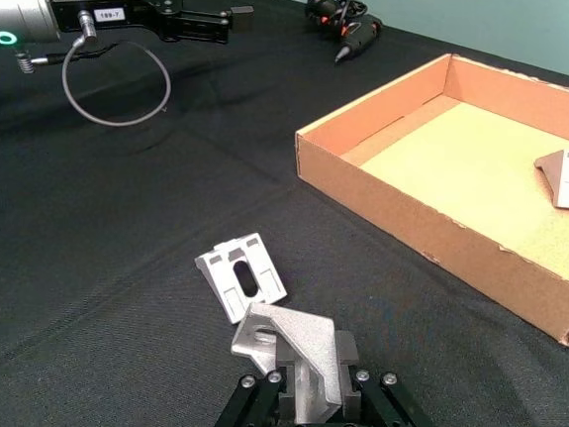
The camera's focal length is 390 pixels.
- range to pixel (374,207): 25.4 cm
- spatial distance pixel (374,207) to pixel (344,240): 2.9 cm
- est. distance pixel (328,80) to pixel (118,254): 29.3 cm
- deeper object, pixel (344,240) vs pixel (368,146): Pixel (368,146)
